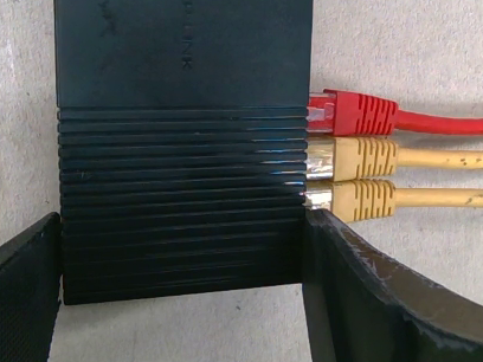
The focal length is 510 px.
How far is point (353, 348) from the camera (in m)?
0.097
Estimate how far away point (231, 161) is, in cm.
13.0
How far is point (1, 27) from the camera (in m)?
0.137
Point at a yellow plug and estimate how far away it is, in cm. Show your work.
Location: (342, 157)
Edge pixels: (352, 137), (352, 179)
Span in the image = 179 − 137 = 42 px
Real span ≈ 1.2 cm
Distance from the camera = focal length × real span / span in the image = 510 × 1.2 / 42 = 14.6 cm
